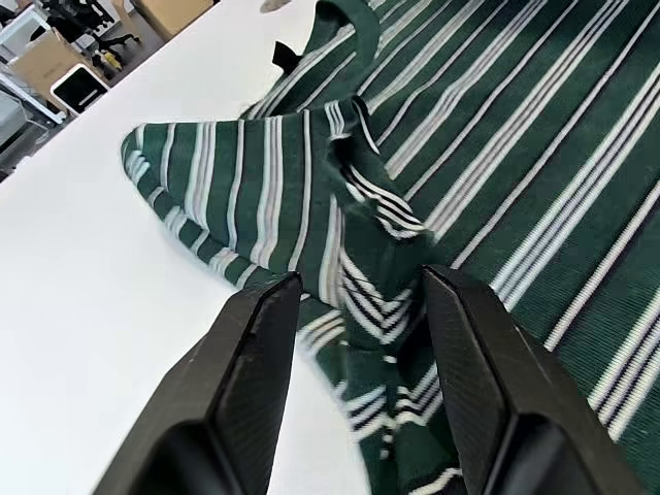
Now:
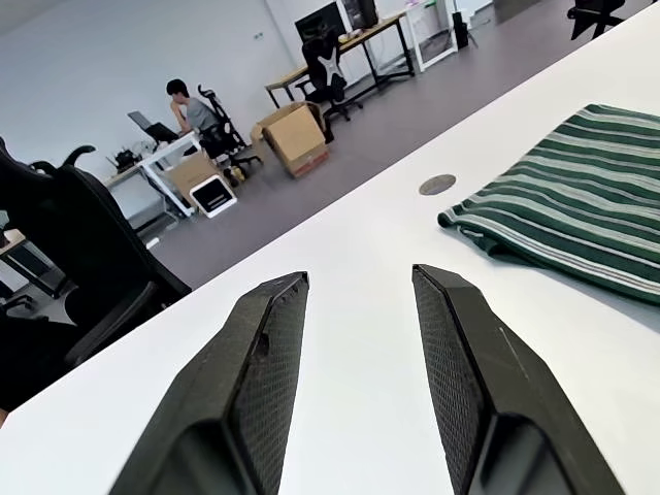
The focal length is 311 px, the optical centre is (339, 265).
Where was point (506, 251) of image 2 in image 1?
moved
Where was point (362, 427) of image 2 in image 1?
[179, 278]
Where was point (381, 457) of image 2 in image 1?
[194, 300]
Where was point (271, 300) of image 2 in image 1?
on the gripper
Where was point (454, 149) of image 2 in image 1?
out of view
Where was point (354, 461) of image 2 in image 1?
[167, 312]
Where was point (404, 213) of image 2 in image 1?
[252, 41]
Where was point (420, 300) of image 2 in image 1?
on the gripper
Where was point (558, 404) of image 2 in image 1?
on the gripper
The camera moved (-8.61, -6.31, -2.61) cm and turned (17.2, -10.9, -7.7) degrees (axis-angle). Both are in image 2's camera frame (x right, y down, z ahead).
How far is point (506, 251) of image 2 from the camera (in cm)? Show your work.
Match in image 1: it moved, so can't triangulate
Depth by eye ≈ 30.0 cm
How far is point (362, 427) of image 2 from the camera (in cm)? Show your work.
Match in image 1: (179, 278)
Lens distortion: small
Without the rotation = (179, 278) rotated by (-17.2, 10.9, 7.7) degrees = (236, 353)
Shift in x = 236 - 362 = -126 px
Pixels from centre = 236 - 339 = -103 px
Depth = (focal length · move right - pixels from centre · move ahead) / shift = (311 · (-8.61) - (-103) · (-2.61)) / (-126) = (-2677.71 - 268.83) / (-126) = -2946.54 / (-126) = 23.4 cm
